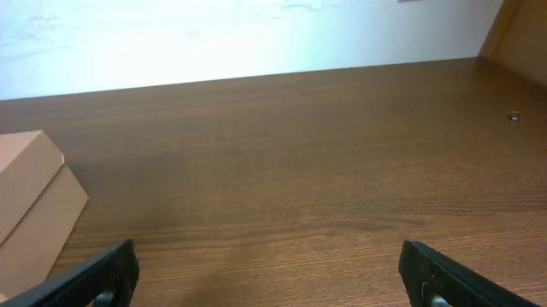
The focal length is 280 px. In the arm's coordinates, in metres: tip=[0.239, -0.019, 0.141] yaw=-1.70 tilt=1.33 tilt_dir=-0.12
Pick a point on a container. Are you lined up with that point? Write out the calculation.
Container: pixel (31, 205)
Spot straight below the gripper: below the image
Gap right in the image ≈ -0.220 m
Gap up in the image ≈ 0.110 m
Image right, in the arm's axes = (cos(yaw), sin(yaw)) = (cos(-1.70), sin(-1.70)) = (-0.129, -0.992)
Image up, in the arm's axes = (-sin(yaw), cos(yaw)) = (0.992, -0.129)
Move = gap right × image right + gap up × image up = -0.220 × (-0.129, -0.992) + 0.110 × (0.992, -0.129) = (0.138, 0.204) m
Target = tip + move = (0.239, -0.019) + (0.138, 0.204) = (0.377, 0.185) m
Length of the move = √(0.138² + 0.204²) = 0.246 m
Lined up (within 0.02 m)? 0.246 ≥ 0.02, so no
